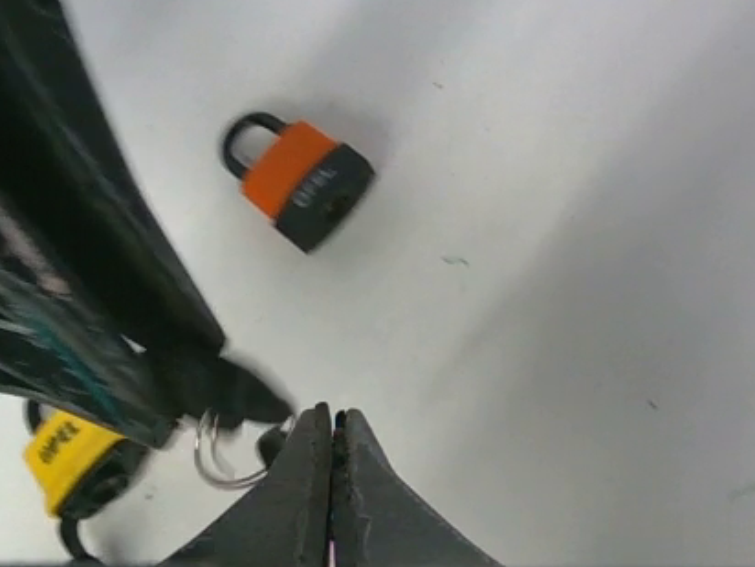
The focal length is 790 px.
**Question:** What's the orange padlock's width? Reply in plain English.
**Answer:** Around 41 mm, I'd say.

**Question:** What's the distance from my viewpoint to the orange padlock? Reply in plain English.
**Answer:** I'd say 325 mm.

